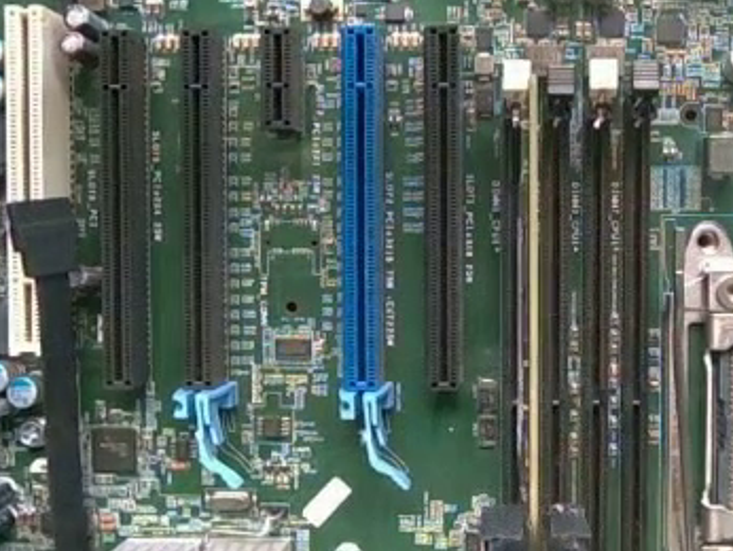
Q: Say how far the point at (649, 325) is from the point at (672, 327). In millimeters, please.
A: 6 mm
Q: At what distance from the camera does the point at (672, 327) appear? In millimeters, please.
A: 207 mm
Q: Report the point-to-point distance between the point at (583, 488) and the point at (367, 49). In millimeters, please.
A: 124 mm
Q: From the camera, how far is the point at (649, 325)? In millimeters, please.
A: 208 mm
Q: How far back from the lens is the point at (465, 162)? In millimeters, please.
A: 215 mm
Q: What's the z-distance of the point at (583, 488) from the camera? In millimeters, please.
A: 211 mm
